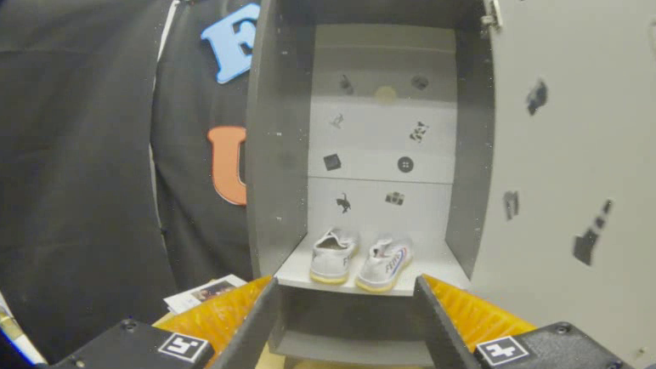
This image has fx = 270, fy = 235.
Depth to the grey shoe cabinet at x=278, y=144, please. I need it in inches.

19.1in.

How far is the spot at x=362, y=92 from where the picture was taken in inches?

24.2in.

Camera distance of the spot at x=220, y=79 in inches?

34.8in.

